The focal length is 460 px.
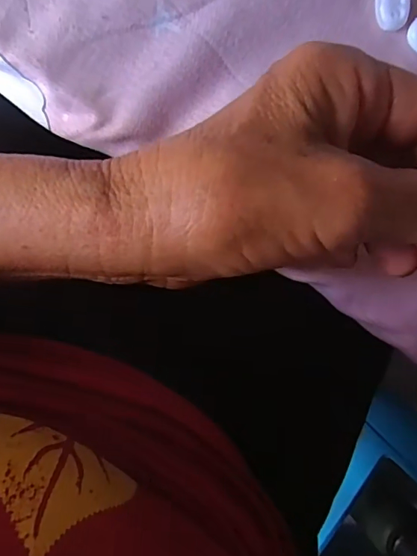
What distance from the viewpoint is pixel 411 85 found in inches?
5.91

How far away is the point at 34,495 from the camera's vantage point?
4.66 inches

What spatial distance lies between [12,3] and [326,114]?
0.476 ft

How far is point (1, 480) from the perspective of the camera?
11.7 cm

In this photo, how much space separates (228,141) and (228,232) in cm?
2.5

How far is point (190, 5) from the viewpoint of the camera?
201mm

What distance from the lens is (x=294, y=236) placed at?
128 millimetres

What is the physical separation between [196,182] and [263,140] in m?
0.02

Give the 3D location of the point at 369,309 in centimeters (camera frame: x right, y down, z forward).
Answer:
(7.9, 1.6, 23.0)

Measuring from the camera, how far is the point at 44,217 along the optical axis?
0.421 ft

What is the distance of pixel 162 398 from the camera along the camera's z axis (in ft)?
0.67

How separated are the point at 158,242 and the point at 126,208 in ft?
0.04

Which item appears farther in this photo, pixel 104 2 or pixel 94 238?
pixel 104 2

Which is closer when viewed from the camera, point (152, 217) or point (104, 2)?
point (152, 217)

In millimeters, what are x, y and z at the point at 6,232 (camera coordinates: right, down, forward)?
(-58, -13, 132)

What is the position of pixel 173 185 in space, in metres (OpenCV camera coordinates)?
(-0.009, -0.025, 0.124)

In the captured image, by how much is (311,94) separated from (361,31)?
0.358 feet

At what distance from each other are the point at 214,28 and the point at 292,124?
0.10m

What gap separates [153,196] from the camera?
125 mm

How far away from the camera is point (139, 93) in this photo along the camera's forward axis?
0.665 feet

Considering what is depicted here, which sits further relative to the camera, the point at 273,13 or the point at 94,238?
the point at 273,13
